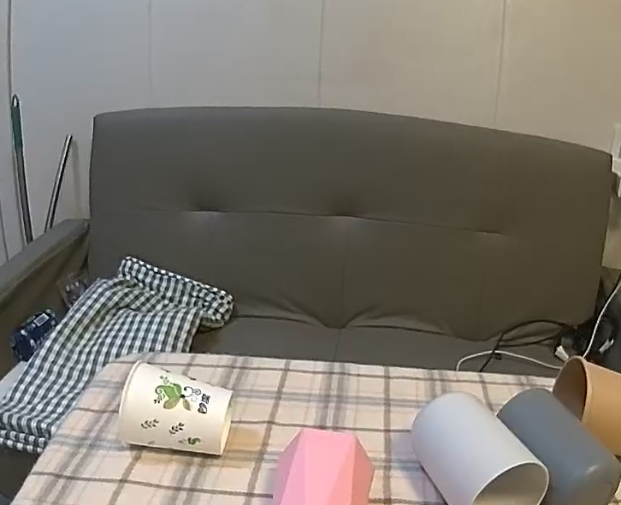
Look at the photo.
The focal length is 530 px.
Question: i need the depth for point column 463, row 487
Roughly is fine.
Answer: 12 in

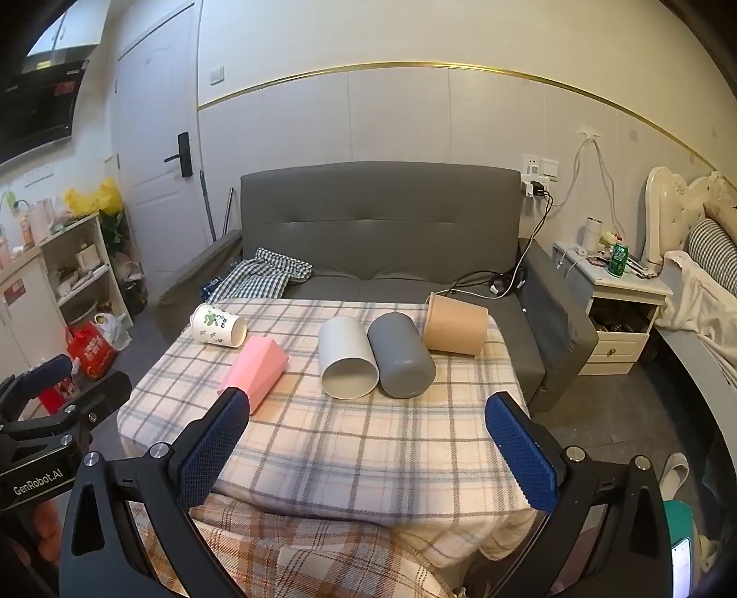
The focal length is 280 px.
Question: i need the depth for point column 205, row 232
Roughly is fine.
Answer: 54 in

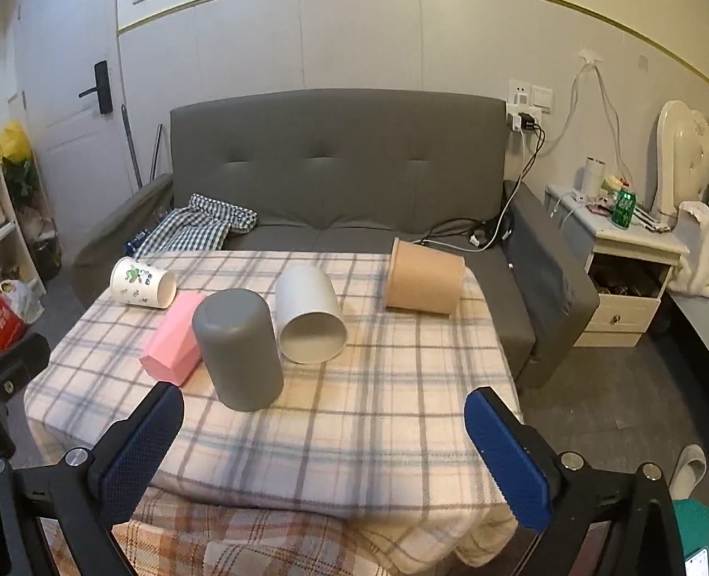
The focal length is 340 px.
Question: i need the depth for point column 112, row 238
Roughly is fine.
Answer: 34 in

